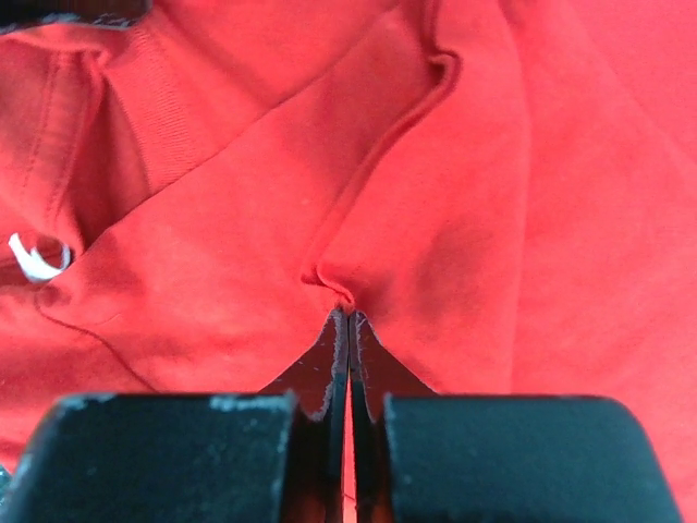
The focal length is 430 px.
Query: From this vantage point, how far off is the surface at (644, 60), in mm? Reply in plain English.
Result: Somewhere near 140 mm.
Query: What's the distance between the surface at (4, 204) and the surface at (373, 304), in mm? Reply in plain English.
Result: ~131 mm
Query: Is the surface at (582, 326) further away from the camera than the surface at (22, 163)?
Result: yes
